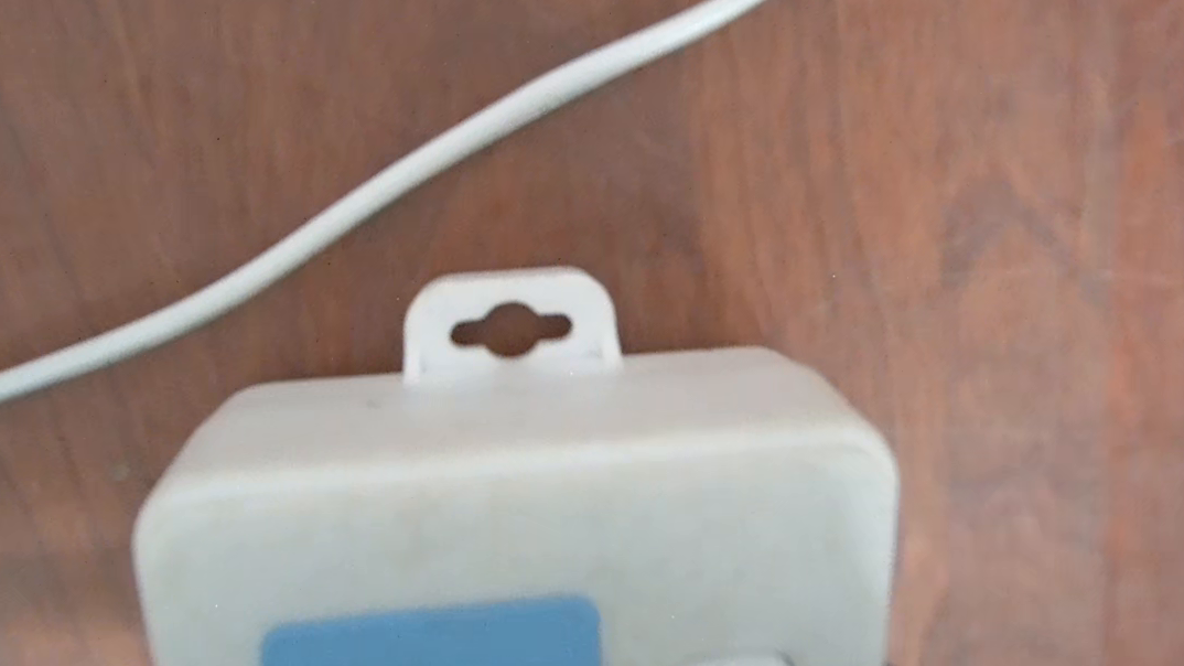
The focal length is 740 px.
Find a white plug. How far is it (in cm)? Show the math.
Position in the image: (520, 588)
Edge pixels: (141, 595), (888, 595)
Size in the image = 888 − 141 = 747 px
Real size ≈ 6.9 cm
Distance = focal length × real size / size in the image = 740 × 6.9 / 747 = 6.8 cm
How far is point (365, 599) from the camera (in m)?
0.066
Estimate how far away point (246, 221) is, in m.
0.094
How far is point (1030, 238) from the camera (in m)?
0.102
